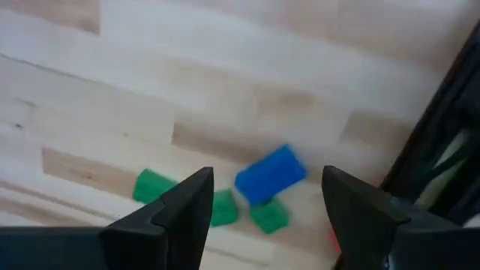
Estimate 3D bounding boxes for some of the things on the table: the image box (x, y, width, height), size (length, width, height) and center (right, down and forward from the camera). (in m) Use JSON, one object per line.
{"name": "blue block", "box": [235, 145, 72, 61], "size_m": [0.063, 0.037, 0.021], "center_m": [0.029, 0.038, 0.237]}
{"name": "green block", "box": [250, 199, 39, 35], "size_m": [0.036, 0.034, 0.016], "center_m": [0.032, 0.083, 0.258]}

